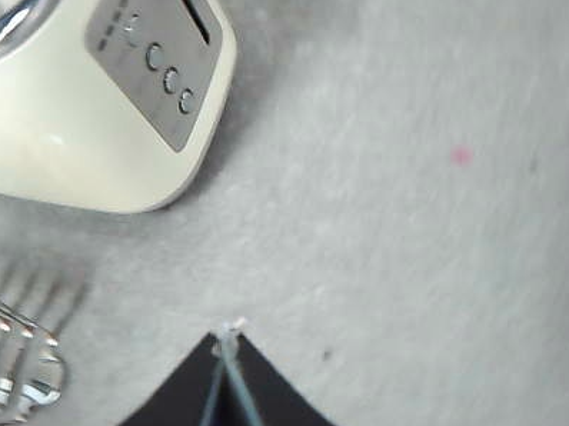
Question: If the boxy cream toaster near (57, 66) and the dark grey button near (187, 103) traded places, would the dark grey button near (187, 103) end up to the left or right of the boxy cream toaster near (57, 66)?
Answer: Left.

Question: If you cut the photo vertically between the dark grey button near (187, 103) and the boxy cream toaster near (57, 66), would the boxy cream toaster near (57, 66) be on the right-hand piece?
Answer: No.

